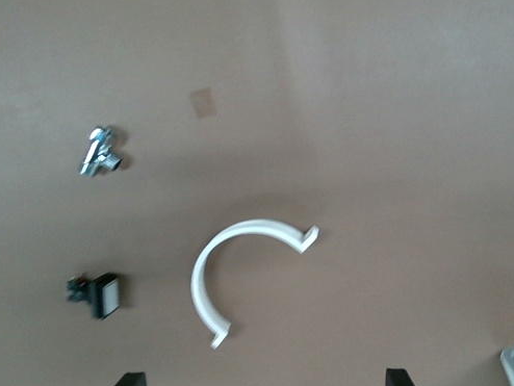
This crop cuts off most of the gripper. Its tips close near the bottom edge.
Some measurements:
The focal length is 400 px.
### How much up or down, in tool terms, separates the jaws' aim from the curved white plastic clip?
Nudge it 1.2 inches up.

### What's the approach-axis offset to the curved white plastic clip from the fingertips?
Approximately 12.2 inches.

